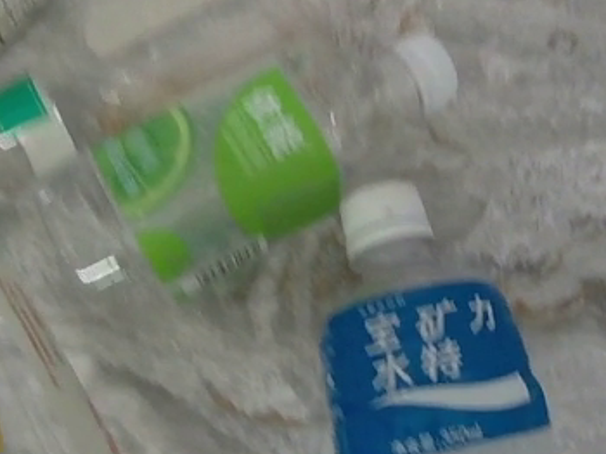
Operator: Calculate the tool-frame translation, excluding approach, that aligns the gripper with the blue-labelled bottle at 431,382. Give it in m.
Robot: Move the gripper 0.031 metres right and 0.069 metres down.
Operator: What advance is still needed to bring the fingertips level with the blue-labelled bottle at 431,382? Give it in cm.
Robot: Close to 7.5 centimetres.
